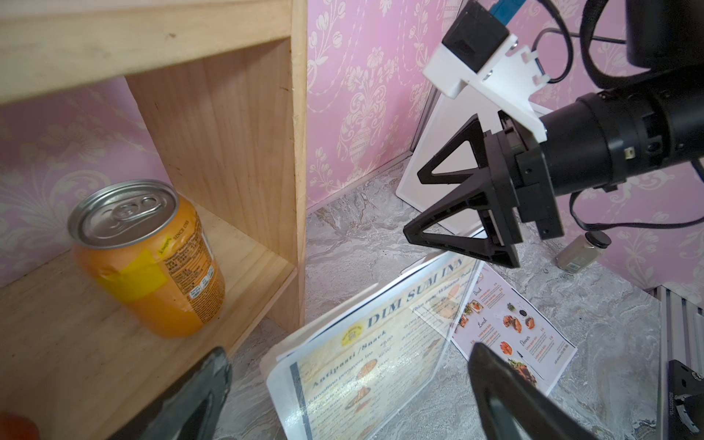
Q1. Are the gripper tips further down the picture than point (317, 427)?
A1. No.

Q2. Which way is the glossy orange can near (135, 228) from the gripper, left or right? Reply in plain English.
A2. I'm going with left.

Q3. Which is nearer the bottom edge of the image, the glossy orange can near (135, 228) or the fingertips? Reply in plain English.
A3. The fingertips are nearer the bottom of the image than the glossy orange can near (135, 228).

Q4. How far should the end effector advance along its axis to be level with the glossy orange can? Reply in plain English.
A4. Around 2.4 inches forward.

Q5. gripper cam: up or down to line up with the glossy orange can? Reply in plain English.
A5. The gripper should go up.

